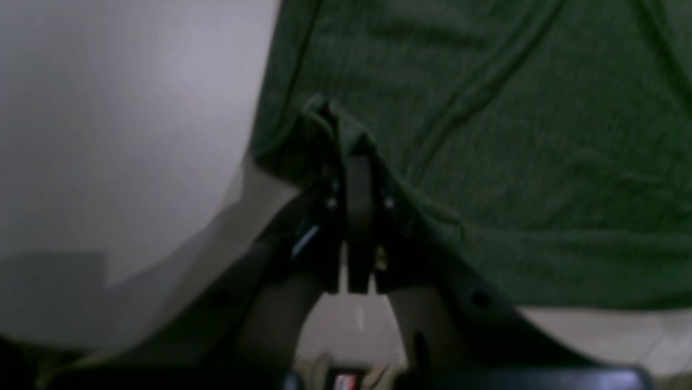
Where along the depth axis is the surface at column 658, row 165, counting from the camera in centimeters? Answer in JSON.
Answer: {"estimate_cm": 23.2}
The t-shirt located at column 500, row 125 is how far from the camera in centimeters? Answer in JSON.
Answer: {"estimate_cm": 19.3}
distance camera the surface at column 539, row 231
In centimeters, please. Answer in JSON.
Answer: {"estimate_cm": 20.3}
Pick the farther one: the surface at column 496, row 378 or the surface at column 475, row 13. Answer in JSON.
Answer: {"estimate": "surface at column 475, row 13"}
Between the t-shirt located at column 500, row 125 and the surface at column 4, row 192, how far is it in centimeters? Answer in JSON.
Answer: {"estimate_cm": 23.9}
